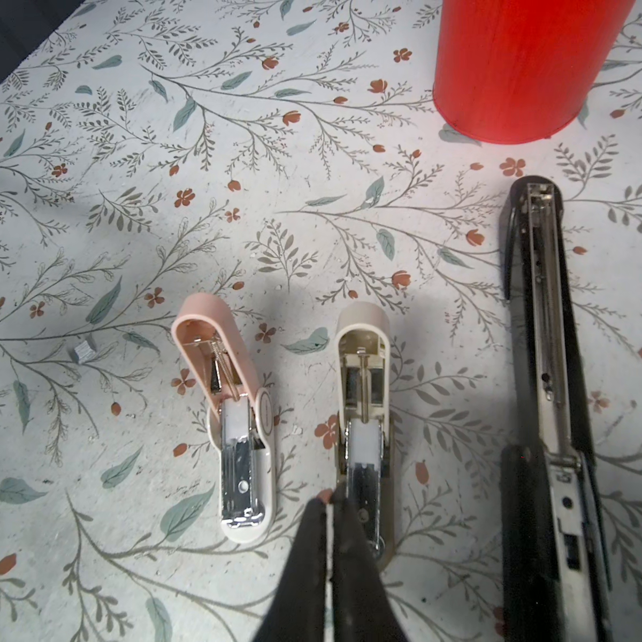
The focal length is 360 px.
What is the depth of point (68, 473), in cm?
20.1
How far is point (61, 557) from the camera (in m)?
0.184
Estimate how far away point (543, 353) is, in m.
0.166
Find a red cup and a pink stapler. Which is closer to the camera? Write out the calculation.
Red cup: at (521, 52), depth ≈ 20.2 cm
Pink stapler: at (207, 337), depth ≈ 15.2 cm
Compare the depths: 15.2 < 20.2
Closer: pink stapler
